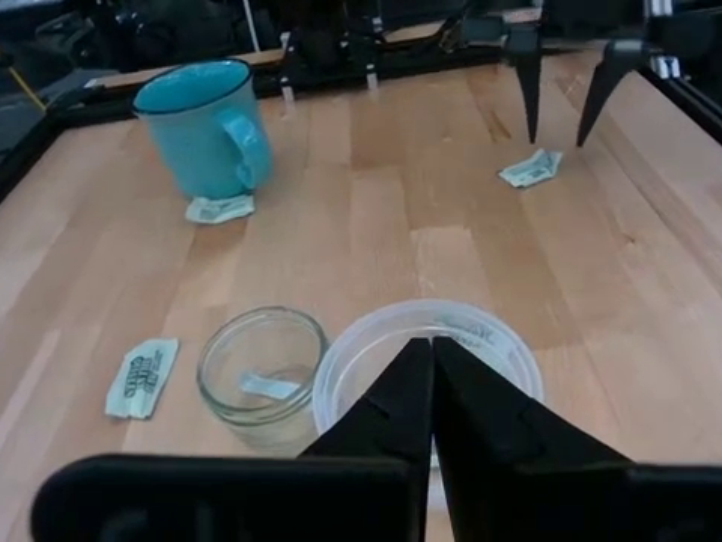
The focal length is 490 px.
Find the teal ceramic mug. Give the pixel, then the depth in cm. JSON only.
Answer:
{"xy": [206, 124], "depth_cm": 40.6}

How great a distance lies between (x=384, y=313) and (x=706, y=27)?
0.327 m

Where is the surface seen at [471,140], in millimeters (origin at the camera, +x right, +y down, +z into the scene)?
(110, -129, 482)

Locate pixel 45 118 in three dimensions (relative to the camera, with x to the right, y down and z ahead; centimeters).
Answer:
(-40.4, -19.6, 63.0)

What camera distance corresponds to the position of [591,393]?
0.270 m

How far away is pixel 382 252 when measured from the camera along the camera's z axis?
38.1 centimetres

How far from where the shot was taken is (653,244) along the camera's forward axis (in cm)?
34.6

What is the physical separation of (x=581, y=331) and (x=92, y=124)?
2.090ft

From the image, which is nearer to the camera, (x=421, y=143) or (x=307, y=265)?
(x=307, y=265)

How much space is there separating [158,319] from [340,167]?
0.729 feet

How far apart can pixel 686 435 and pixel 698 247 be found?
0.155 meters

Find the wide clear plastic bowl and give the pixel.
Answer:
[364,357]

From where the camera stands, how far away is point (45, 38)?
2.511m

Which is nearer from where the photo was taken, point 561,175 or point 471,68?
point 561,175

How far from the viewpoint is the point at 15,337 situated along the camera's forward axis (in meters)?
0.370

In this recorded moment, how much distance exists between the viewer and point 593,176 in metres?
0.412

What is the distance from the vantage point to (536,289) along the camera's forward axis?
33.1 cm

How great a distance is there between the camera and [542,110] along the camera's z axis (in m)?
0.505

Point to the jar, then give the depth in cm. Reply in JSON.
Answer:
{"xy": [247, 395], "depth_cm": 29.3}

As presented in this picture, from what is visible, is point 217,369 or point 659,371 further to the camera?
point 217,369
